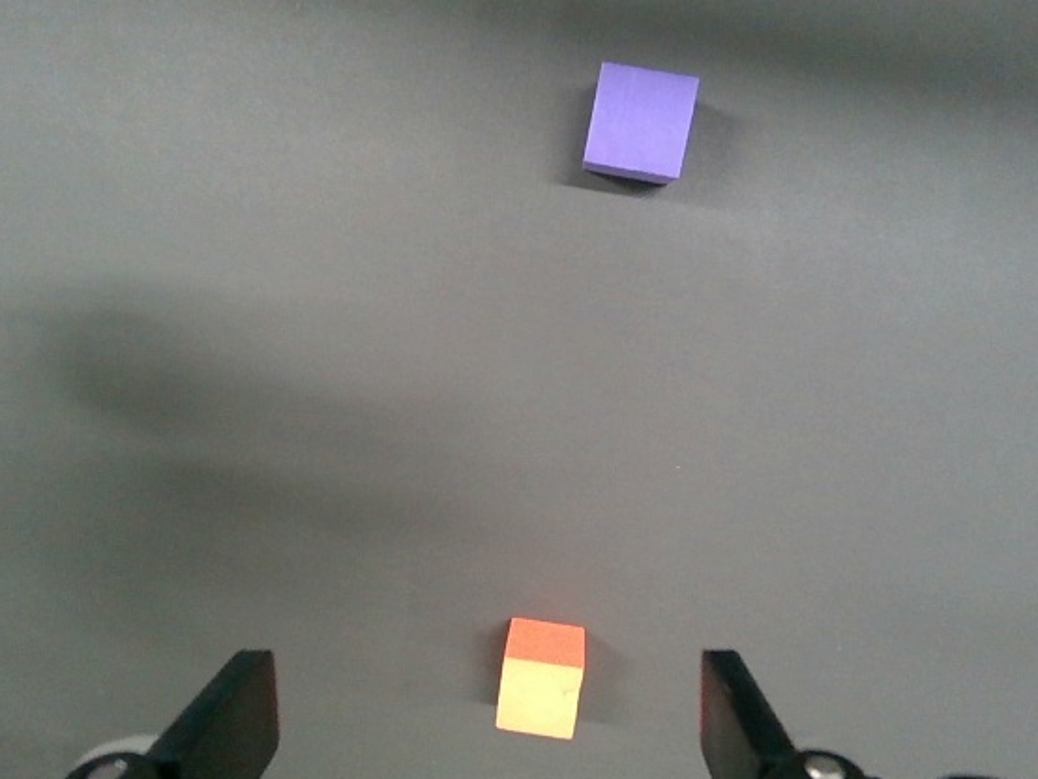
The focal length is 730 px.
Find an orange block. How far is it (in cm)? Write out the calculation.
Pixel: (540, 676)
Opposite edges: (533, 735), (550, 622)
Apparent size = √((550 - 533)² + (735 - 622)²) = 114 px
Physical size ≈ 8.6 cm
Depth = focal length × physical size / apparent size = 730 × 8.6 / 114 = 55.1 cm
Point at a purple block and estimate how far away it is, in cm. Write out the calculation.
Pixel: (643, 122)
Opposite edges: (590, 114), (689, 134)
Apparent size = √((689 - 590)² + (134 - 114)²) = 101 px
Physical size ≈ 6.3 cm
Depth = focal length × physical size / apparent size = 730 × 6.3 / 101 = 45.5 cm
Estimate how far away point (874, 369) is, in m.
0.532
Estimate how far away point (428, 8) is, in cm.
49.8
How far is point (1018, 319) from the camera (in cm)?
51.6
